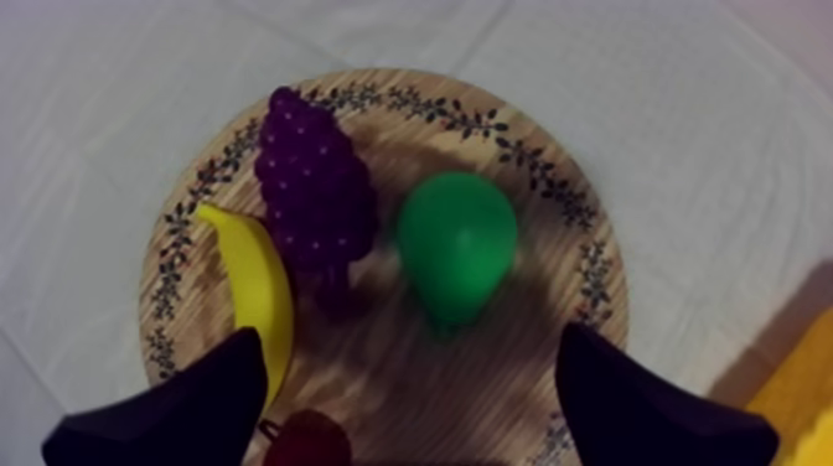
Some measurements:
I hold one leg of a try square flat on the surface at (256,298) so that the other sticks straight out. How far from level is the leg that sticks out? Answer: ~87 deg
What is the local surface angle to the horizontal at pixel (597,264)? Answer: ~7 deg
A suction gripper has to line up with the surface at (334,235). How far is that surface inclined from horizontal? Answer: ~40 deg
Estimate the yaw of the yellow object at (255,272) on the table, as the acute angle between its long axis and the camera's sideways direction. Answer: ~66 deg
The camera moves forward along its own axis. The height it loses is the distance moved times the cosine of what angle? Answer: ~9 deg
